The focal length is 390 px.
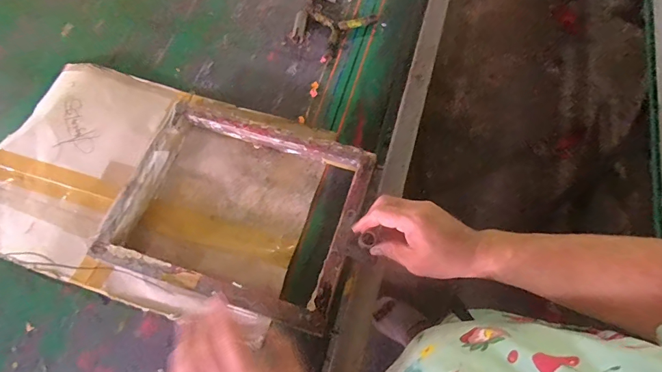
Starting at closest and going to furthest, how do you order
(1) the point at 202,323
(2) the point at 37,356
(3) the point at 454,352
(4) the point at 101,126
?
(3) the point at 454,352 < (1) the point at 202,323 < (2) the point at 37,356 < (4) the point at 101,126

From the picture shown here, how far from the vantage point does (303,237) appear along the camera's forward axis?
1.846 ft

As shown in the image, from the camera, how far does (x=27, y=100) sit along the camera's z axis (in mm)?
719

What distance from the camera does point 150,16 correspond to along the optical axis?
79.9 cm

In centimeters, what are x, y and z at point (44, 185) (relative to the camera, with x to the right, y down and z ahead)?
(-45.1, -0.1, 61.0)

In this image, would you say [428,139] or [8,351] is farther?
[428,139]

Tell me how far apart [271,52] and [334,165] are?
0.264 metres

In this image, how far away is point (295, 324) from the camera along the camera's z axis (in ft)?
1.581

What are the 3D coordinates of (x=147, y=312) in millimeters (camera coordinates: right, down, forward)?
(-250, 172, 528)

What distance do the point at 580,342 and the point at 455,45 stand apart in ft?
5.916

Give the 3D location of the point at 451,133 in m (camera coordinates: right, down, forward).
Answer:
(0.546, -0.238, 1.763)

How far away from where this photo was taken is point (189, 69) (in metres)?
0.718

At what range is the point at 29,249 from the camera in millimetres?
569

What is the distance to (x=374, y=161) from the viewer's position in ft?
1.884

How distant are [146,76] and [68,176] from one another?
0.220m

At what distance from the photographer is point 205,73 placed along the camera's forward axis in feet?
2.329

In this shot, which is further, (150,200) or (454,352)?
(150,200)

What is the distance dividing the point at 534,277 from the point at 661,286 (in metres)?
0.103

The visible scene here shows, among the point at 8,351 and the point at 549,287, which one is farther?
the point at 8,351

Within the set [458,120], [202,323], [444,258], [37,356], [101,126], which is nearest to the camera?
[202,323]

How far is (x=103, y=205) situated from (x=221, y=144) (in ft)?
0.655

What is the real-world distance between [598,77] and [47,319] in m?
2.200

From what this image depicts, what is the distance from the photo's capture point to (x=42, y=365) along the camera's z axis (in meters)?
0.507
